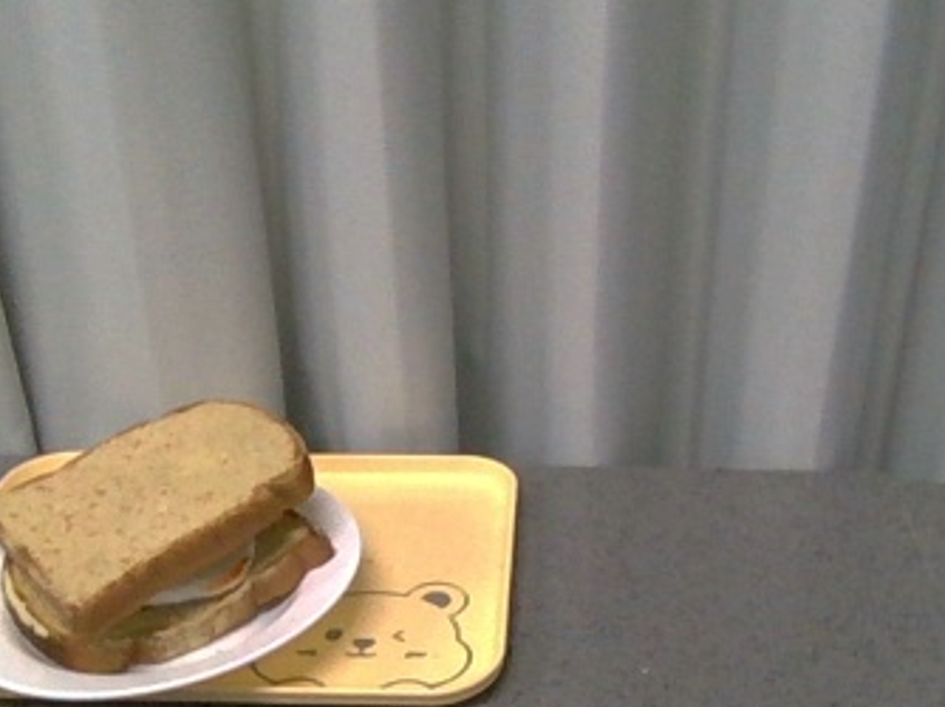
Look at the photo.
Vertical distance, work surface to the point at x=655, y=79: 9.3 in
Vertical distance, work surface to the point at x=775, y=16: 10.6 in
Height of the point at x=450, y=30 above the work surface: 10.2 in
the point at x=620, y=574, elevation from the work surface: 0.0 in
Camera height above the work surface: 13.3 in
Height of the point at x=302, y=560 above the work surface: 2.0 in
